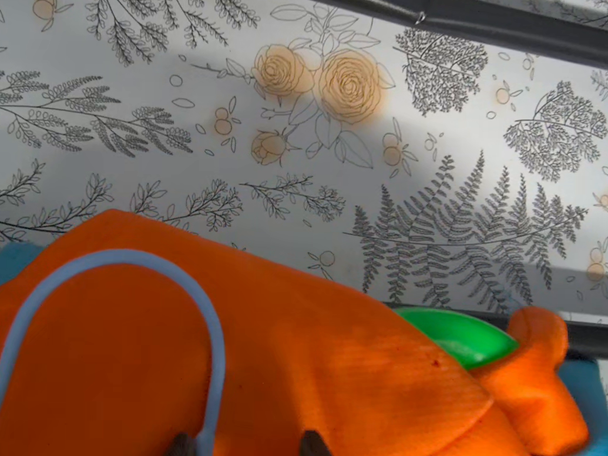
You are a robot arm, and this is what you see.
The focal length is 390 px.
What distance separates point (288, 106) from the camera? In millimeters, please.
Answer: I'd estimate 215 mm.
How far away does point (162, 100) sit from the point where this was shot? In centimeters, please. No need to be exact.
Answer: About 19 cm.
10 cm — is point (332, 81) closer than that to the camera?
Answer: no
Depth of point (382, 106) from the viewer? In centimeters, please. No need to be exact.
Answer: Somewhere near 23 cm.
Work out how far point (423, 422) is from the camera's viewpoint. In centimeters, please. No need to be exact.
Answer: It's roughly 11 cm from the lens.
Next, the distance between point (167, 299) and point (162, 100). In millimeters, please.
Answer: They're about 124 mm apart.
